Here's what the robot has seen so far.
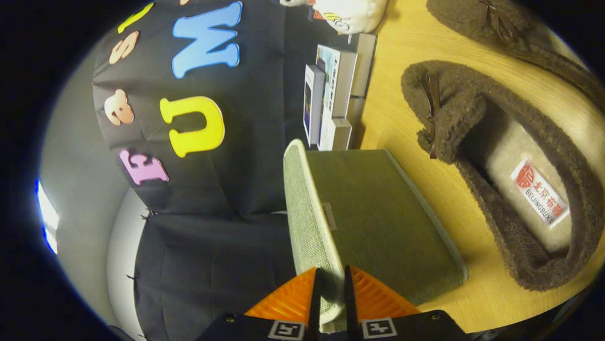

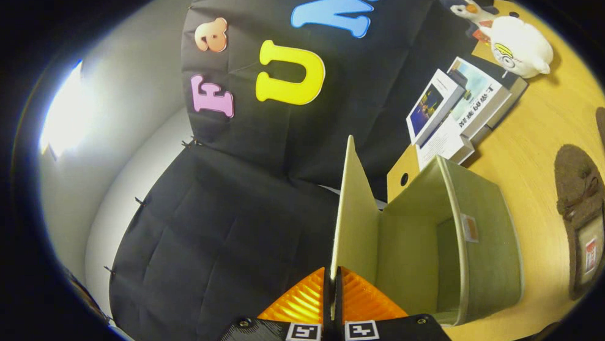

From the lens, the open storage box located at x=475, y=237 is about 6 inches away.
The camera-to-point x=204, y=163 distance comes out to 48 inches.
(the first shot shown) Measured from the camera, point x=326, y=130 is 19 inches away.
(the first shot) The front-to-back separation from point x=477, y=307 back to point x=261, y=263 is 32 inches.
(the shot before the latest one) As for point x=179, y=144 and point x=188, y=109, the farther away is point x=179, y=144.
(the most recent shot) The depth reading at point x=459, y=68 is 14 inches.
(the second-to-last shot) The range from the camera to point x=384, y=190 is 9 inches.
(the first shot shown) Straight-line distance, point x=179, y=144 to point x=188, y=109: 9 inches.
